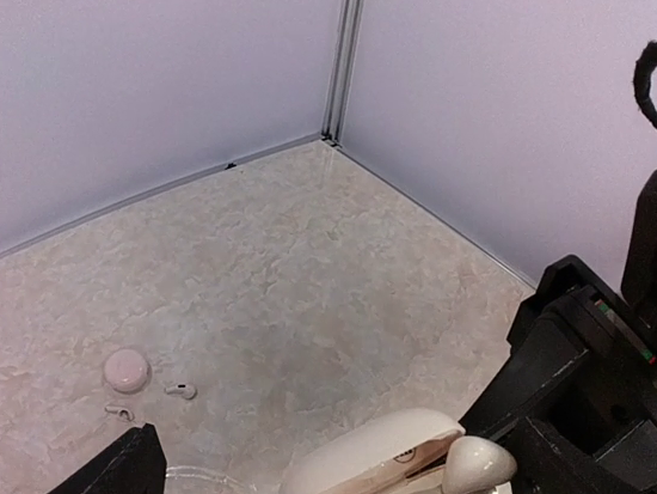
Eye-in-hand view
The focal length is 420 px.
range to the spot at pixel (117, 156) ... 0.593 m.
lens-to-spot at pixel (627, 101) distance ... 0.445 m.
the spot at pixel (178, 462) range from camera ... 0.353 m.
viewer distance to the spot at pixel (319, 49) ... 0.746 m.
